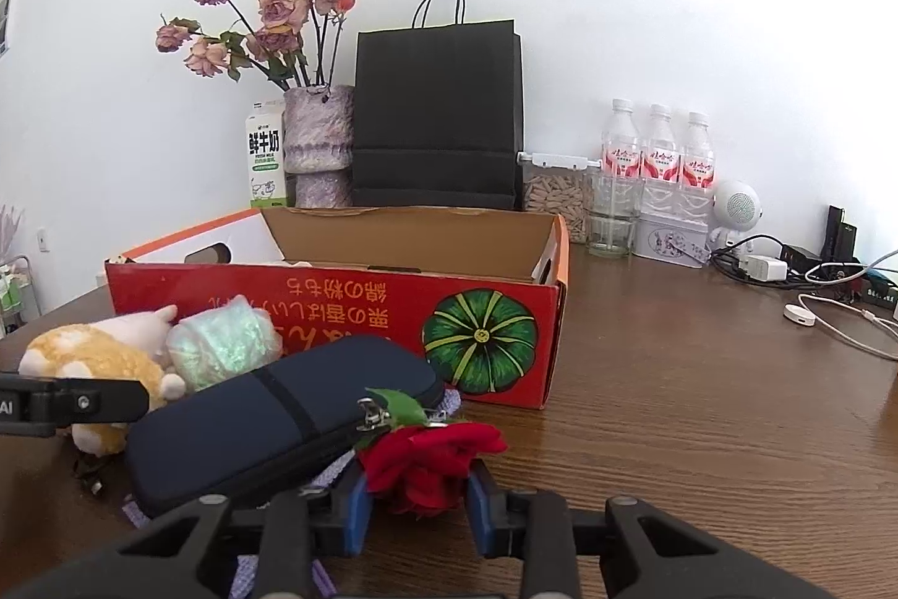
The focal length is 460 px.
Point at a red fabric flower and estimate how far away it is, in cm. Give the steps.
Location: (415, 465)
Endpoints: (431, 427), (437, 514)
Size in pixels = sqrt((437 - 431)^2 + (514 - 427)^2) = 87 px
Real size: about 2.6 cm
Distance from the camera = focal length * real size / size in pixels = 460 * 2.6 / 87 = 13.7 cm
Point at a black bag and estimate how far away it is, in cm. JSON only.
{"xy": [440, 96], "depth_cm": 58.6}
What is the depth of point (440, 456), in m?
0.128
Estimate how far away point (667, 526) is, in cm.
7.5
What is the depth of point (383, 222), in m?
0.451
